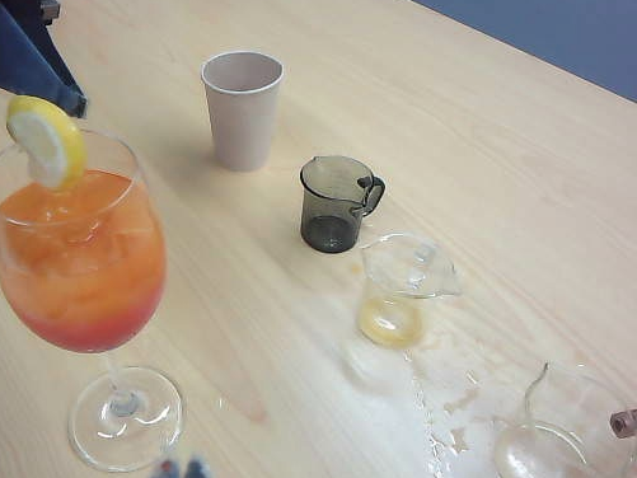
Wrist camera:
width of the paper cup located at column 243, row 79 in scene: 59 millimetres.
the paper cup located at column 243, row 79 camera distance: 553 millimetres.
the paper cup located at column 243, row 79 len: 111 millimetres.
